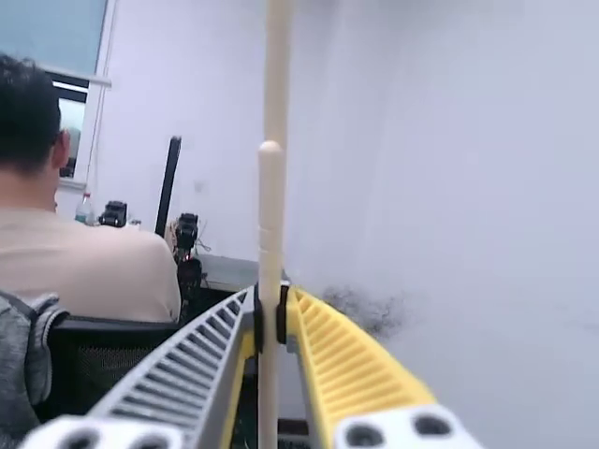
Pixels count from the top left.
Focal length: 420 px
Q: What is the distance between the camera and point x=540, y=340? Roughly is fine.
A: Maybe 0.86 meters.
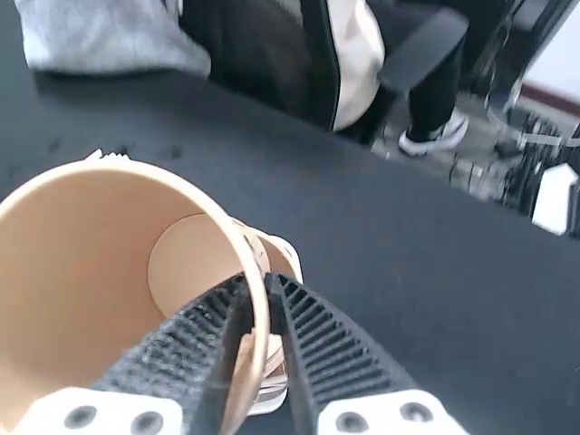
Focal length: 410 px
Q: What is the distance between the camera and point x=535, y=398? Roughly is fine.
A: Maybe 0.39 meters.
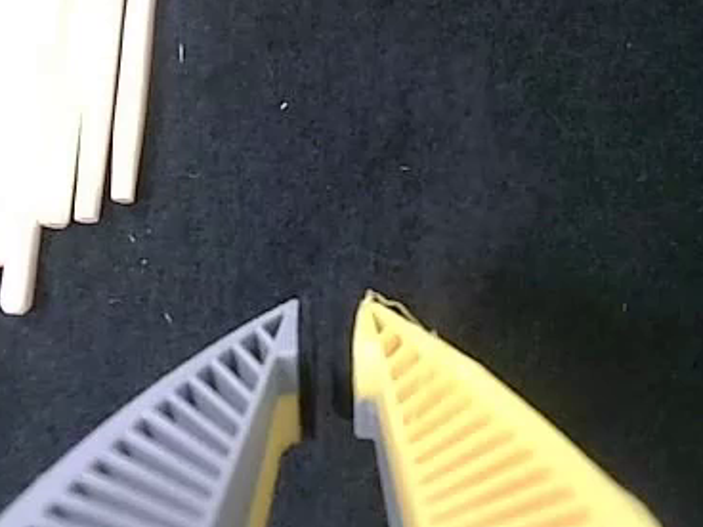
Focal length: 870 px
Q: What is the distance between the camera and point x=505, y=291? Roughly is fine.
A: Maybe 0.16 meters.
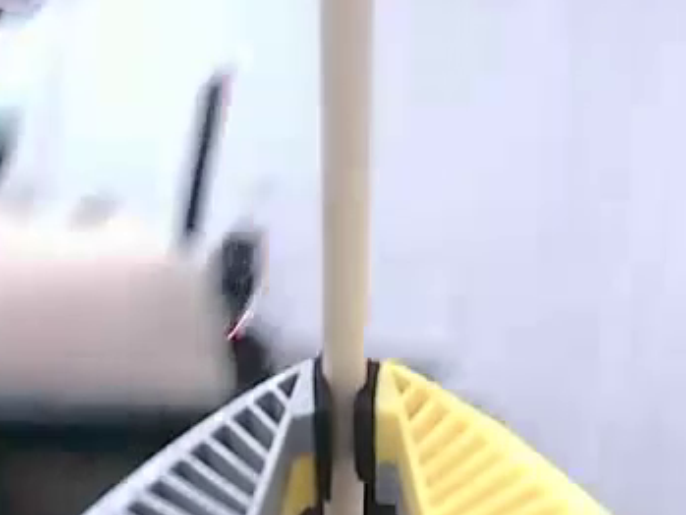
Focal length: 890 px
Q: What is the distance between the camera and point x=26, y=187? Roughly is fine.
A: Maybe 1.74 meters.
